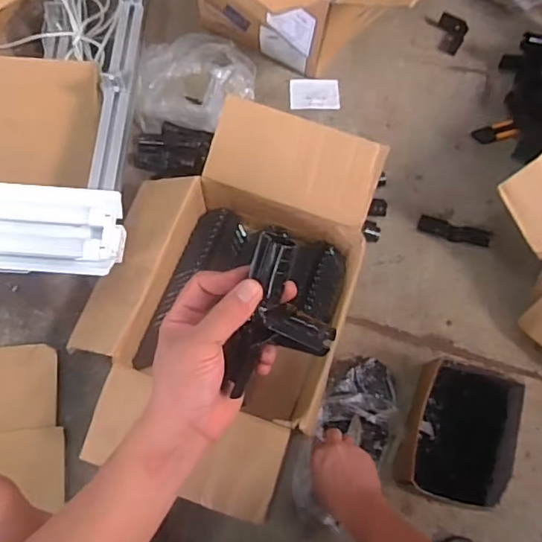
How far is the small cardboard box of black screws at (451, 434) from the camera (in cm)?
80.5
